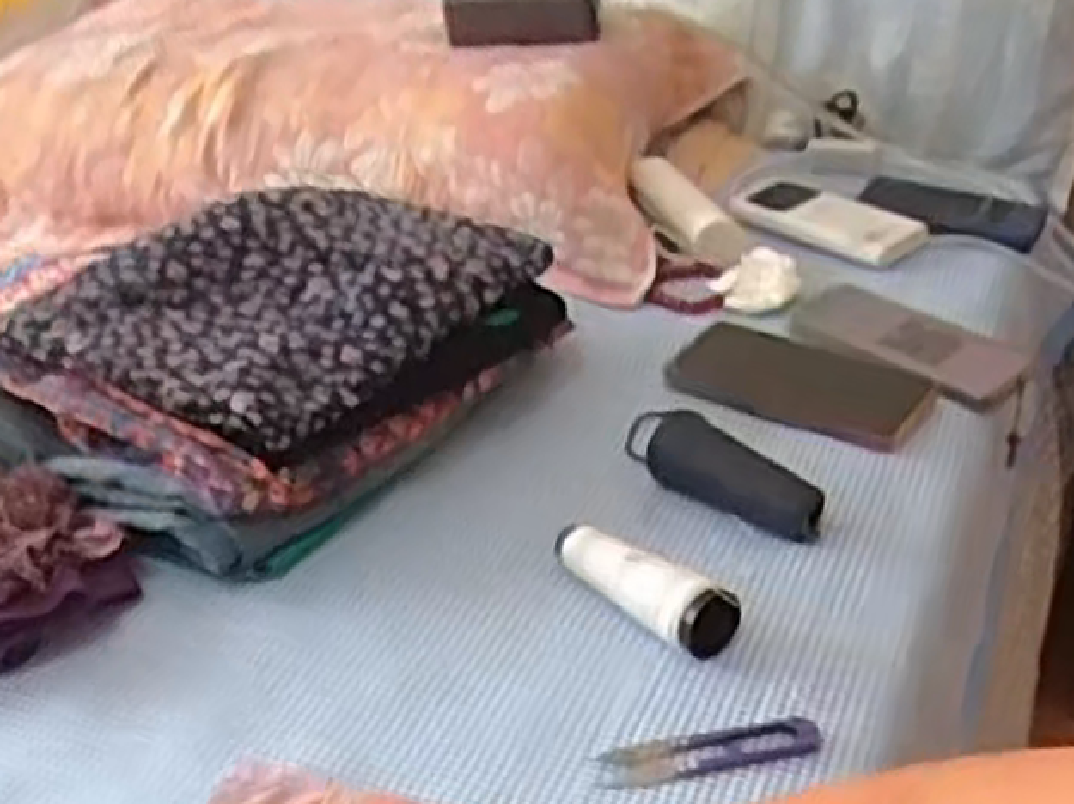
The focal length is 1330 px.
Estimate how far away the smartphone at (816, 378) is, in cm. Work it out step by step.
Opposite edges: (678, 351), (925, 419)
Physical span across the view ≈ 16.6 cm
Span in pixels = sqrt((925 - 678)^2 + (419 - 351)^2) = 256 px
Depth = focal length * physical span / span in pixels = 1330 * 16.6 / 256 = 86.2 cm
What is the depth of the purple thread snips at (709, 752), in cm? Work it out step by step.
Opposite edges: (597, 773), (823, 734)
Physical span across the view ≈ 10.4 cm
Span in pixels = sqrt((823 - 597)^2 + (773 - 734)^2) = 229 px
Depth = focal length * physical span / span in pixels = 1330 * 10.4 / 229 = 60.4 cm
